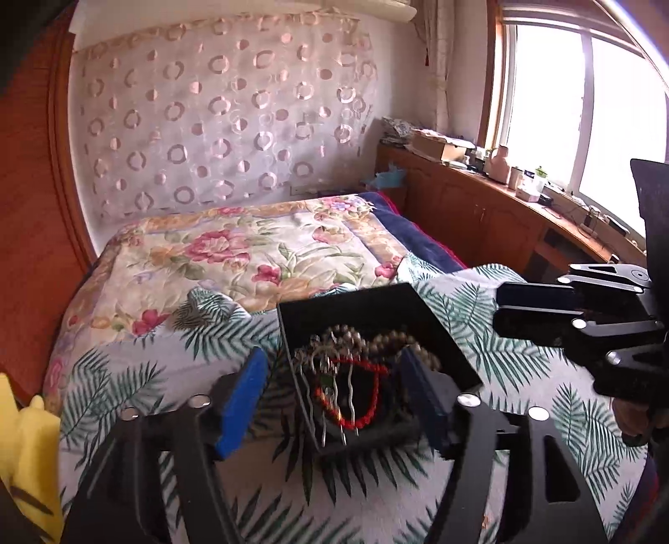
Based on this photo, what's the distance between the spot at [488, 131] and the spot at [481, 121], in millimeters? ~96 mm
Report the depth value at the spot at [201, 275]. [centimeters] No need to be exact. The camera is 76 cm from the spot at [201, 275].
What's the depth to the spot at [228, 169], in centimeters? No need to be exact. 163 cm or so.
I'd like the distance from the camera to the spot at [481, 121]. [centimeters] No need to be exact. About 137 cm.
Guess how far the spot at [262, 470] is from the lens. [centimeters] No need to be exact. Roughly 15 cm.
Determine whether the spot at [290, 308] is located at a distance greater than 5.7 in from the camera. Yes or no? yes
